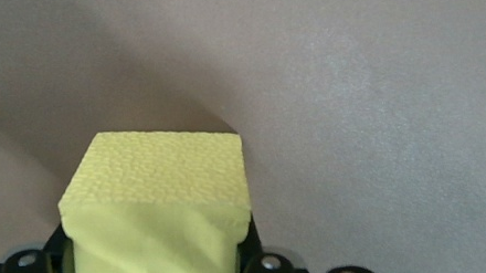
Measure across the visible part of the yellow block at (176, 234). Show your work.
Actual size ≈ 5.4 cm
Edges: (67, 234), (245, 234)
Size in pixels = 245 - 67 = 178 px
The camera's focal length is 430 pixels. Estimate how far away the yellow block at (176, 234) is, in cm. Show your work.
Distance from the camera = focal length * actual size / size in pixels = 430 * 5.4 / 178 = 13.0 cm
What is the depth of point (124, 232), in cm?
12.3
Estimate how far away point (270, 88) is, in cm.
17.4
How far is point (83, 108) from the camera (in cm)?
18.0
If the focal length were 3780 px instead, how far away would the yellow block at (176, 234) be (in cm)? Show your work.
Distance from the camera = focal length * actual size / size in pixels = 3780 * 5.4 / 178 = 114.7 cm
